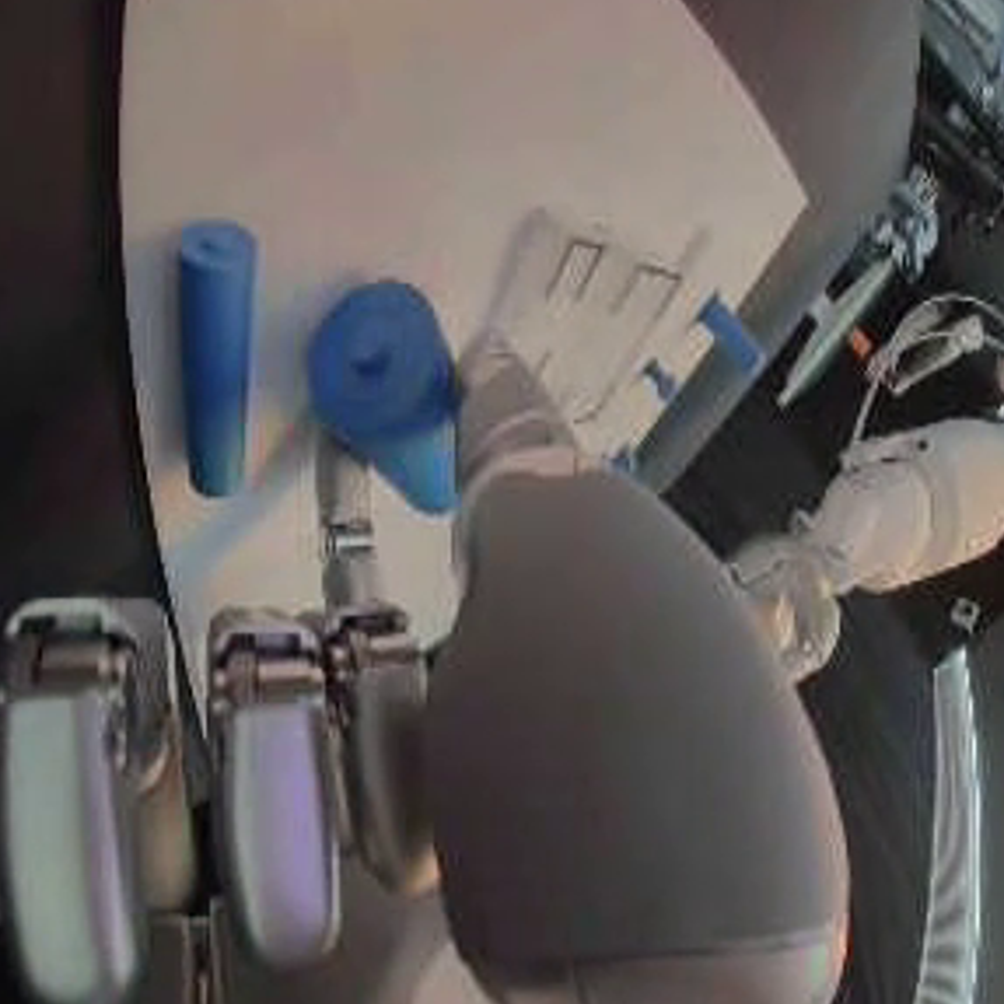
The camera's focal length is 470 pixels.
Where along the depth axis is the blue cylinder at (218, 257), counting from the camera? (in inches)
Roughly 2.6 in from the viewpoint.
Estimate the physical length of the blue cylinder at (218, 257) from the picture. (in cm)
It's 4.6 cm long.
